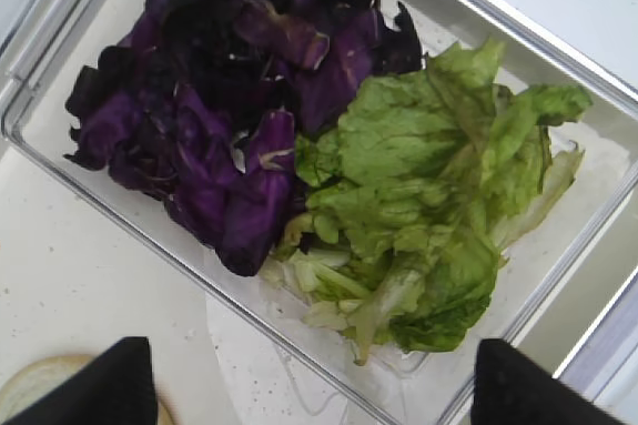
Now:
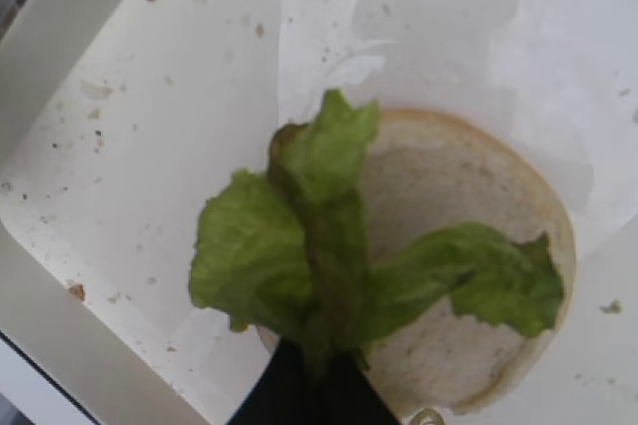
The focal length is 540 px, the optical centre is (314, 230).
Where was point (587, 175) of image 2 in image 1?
[172, 373]
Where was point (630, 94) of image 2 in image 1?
[177, 325]
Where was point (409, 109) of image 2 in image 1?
[64, 355]
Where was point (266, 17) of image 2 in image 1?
out of view
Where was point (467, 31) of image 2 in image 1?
[86, 307]
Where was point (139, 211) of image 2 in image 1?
out of view
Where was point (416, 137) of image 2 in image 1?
[54, 373]
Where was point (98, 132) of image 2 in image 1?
out of view
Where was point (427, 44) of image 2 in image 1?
[67, 318]
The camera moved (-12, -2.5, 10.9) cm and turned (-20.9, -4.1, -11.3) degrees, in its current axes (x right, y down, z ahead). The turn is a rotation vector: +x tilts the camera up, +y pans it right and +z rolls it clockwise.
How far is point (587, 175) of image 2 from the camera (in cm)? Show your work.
In image 1: (172, 373)
Lens distortion: small
Without the rotation = (172, 373) rotated by (20.9, 4.1, 11.3) degrees = (210, 147)
Shift in x = 210 - 587 = -377 px
Pixels from centre = 210 - 314 = -104 px
Depth = (focal length * move right - pixels from centre * move ahead) / shift = (540 * (-12) - (-104) * 10.9) / (-377) = (-6480 - (-1133.6)) / (-377) = -5346.4 / (-377) = 14.2 cm
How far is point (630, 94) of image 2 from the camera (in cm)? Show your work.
In image 1: (177, 325)
Lens distortion: small
Without the rotation = (177, 325) rotated by (20.9, 4.1, 11.3) degrees = (220, 102)
Shift in x = 220 - 630 = -410 px
Pixels from centre = 220 - 314 = -94 px
Depth = (focal length * move right - pixels from centre * move ahead) / shift = (540 * (-12) - (-94) * 10.9) / (-410) = (-6480 - (-1024.6)) / (-410) = -5455.4 / (-410) = 13.3 cm
